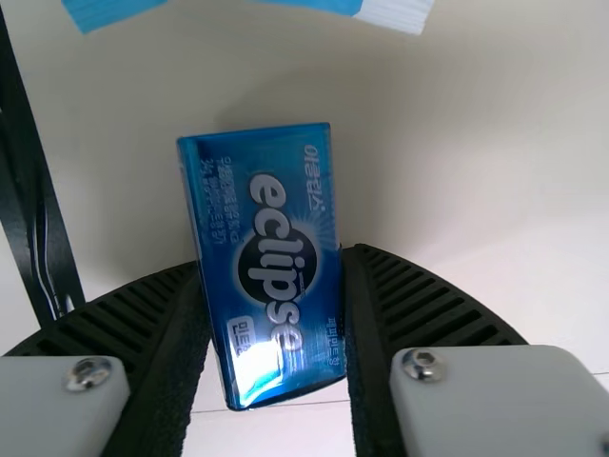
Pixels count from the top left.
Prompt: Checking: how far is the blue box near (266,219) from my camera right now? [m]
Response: 0.092 m

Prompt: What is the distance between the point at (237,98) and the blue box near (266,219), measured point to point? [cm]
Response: 4.1 cm

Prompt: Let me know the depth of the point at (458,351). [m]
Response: 0.063 m

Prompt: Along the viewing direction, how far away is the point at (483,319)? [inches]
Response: 3.1 in

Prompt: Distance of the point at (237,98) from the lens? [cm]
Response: 10.9 cm

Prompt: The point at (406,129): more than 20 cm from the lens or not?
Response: nope

